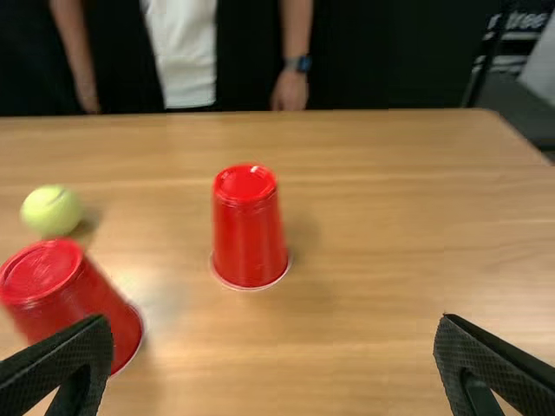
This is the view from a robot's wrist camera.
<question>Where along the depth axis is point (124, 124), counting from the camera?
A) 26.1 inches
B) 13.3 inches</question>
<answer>A)</answer>
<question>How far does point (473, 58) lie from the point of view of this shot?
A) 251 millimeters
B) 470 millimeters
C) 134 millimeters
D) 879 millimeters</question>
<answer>D)</answer>
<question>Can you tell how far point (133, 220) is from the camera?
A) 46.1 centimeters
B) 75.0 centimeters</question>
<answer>A)</answer>
